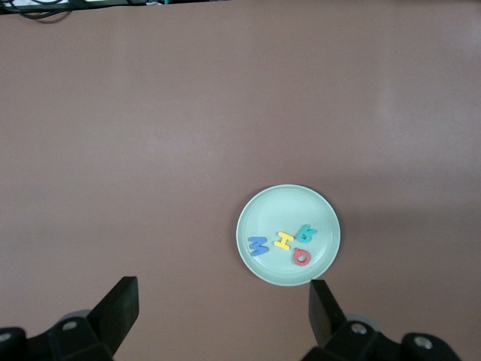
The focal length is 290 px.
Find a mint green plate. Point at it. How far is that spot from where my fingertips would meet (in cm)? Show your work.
Where the fingertips would meet: pixel (224, 293), depth ≈ 16.4 cm
Mint green plate: pixel (284, 207), depth ≈ 57.8 cm
Forward = object depth - fingertip depth = 57.8 - 16.4 = 41.4 cm
Right of the fingertips ≈ 9.3 cm
Down from the fingertips ≈ -1.6 cm
Total distance = sqrt(forward^2 + right^2 + down^2) = sqrt(41.4^2 + 9.3^2 + (-1.6)^2) = 42.5 cm
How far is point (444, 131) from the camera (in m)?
0.55
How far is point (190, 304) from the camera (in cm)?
60.9
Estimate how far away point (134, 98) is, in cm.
58.4
